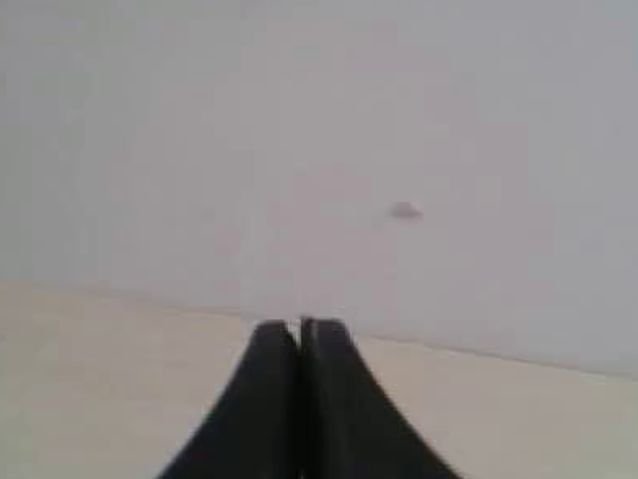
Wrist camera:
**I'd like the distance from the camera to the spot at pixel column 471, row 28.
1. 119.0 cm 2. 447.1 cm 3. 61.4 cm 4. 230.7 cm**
3

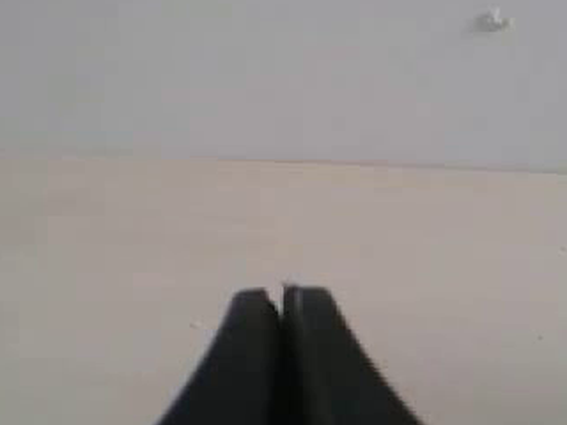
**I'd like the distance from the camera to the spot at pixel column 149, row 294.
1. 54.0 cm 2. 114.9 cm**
1

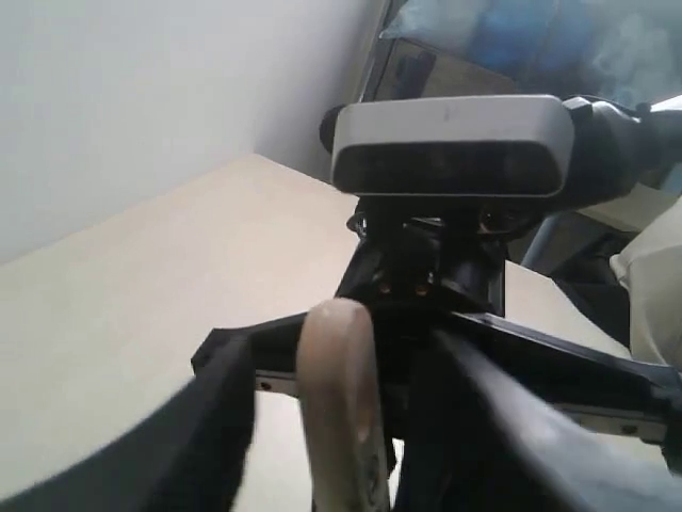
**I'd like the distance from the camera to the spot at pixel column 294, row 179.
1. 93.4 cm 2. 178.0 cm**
1

